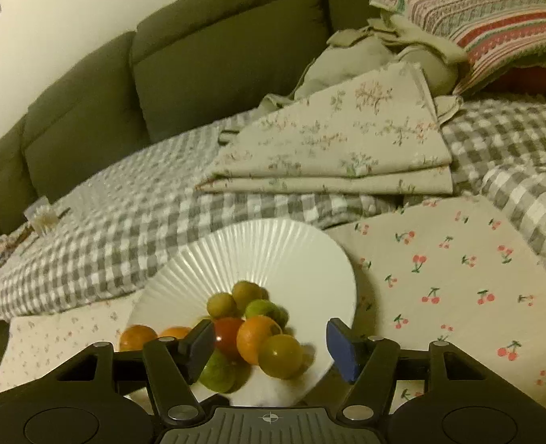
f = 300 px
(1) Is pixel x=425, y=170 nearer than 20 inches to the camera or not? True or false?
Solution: true
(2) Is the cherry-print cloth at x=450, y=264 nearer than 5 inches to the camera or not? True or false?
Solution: false
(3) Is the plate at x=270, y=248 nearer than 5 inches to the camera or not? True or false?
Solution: false
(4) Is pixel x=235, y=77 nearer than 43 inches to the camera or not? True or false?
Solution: true
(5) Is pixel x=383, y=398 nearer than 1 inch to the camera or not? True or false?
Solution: false
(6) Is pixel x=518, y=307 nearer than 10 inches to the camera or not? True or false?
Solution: true
